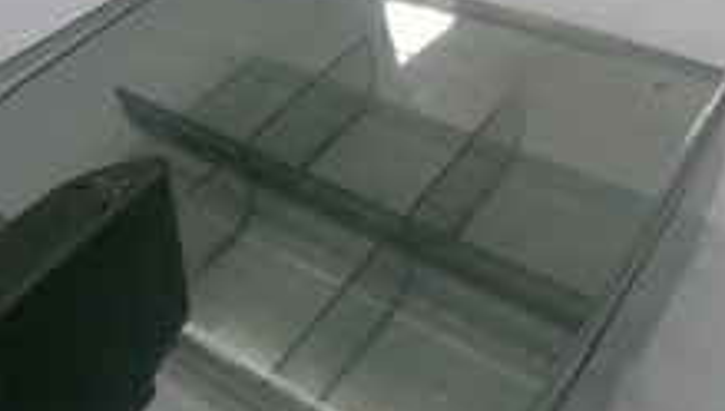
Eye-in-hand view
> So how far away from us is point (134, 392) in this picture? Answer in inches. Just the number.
3.3
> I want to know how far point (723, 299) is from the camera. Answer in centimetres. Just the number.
17.7
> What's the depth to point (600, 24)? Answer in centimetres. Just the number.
26.4
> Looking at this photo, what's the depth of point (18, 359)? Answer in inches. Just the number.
2.7
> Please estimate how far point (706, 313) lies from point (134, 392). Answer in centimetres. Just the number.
14.6
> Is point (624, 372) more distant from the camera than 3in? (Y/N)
Y
